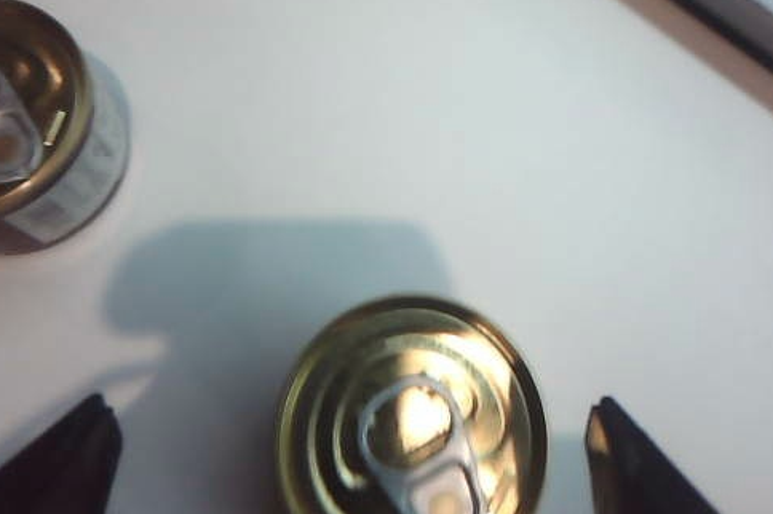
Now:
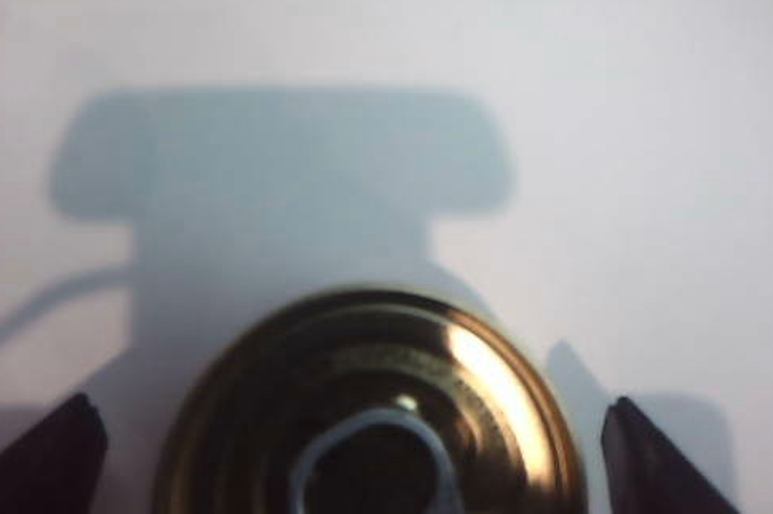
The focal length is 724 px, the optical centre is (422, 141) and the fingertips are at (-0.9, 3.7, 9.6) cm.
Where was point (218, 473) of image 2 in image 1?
[313, 416]
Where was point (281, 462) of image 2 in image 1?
[353, 411]
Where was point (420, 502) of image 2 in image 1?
[442, 439]
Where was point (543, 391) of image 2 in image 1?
[521, 371]
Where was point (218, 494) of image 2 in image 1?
[313, 429]
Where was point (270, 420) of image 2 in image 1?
[346, 383]
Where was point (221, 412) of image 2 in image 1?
[315, 378]
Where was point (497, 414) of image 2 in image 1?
[491, 382]
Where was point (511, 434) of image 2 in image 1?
[501, 396]
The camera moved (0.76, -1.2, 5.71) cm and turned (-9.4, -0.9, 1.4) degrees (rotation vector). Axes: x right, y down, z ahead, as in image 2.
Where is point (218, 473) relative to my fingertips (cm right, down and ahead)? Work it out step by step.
In image 1: (313, 416)
Lens distortion: small
Corrected for the turn = (313, 416) rotated by (9.4, 0.9, -1.4) degrees = (334, 289)
Shift in y = 289 - 473 = -184 px
Pixels from centre = 289 - 141 = 148 px
Depth = (focal length × move down - pixels from centre × move ahead) / shift = (724 × (-1.2) - 148 × 5.71) / (-184) = (-868.8 - 845.08) / (-184) = -1713.88 / (-184) = 9.3 cm
Right of the camera = (x - centre x) × depth / focal length = (218 - 422) × 9.3 / 724 = -2.6 cm
Down from the camera = (y - centre y) × depth / focal length = (473 - 141) × 9.3 / 724 = 4.3 cm
Offset = (right, down, depth) - fingertips = (-2.6, 4.3, 9.3) - (-0.9, 3.7, 9.6) = (-1.7, 0.6, -0.3) cm
Between the fingers? yes
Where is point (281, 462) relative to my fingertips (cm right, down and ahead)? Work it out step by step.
In image 1: (353, 411)
Lens distortion: small
Corrected for the turn = (353, 411) rotated by (9.4, 0.9, -1.4) degrees = (372, 284)
Shift in y = 284 - 462 = -178 px
Pixels from centre = 284 - 141 = 143 px
Depth = (focal length × move down - pixels from centre × move ahead) / shift = (724 × (-1.2) - 143 × 5.71) / (-178) = (-868.8 - 816.53) / (-178) = -1685.33 / (-178) = 9.5 cm
Right of the camera = (x - centre x) × depth / focal length = (281 - 422) × 9.5 / 724 = -1.9 cm
Down from the camera = (y - centre y) × depth / focal length = (462 - 141) × 9.5 / 724 = 4.2 cm
Offset = (right, down, depth) - fingertips = (-1.9, 4.2, 9.5) - (-0.9, 3.7, 9.6) = (-1.0, 0.5, -0.1) cm
Between the fingers? yes
